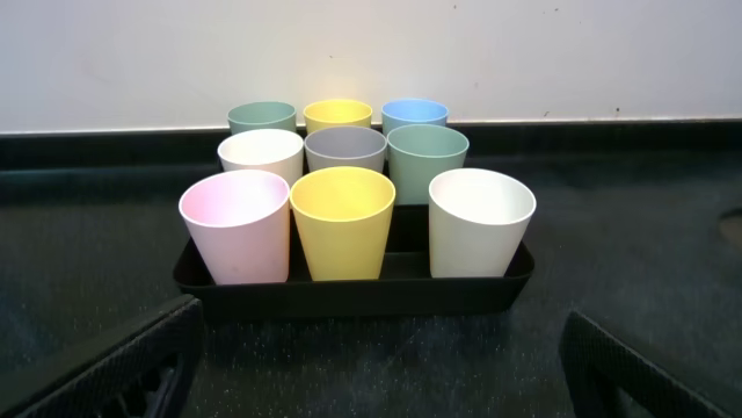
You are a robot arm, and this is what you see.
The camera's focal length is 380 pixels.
In the real world, how wide is the pink cup at 235,226? -> 2.6 in
Could a parallel gripper set to 2 in close around the yellow cup at 342,221? -> No
The tray at 347,295 is how far from the camera? -> 10.7 in
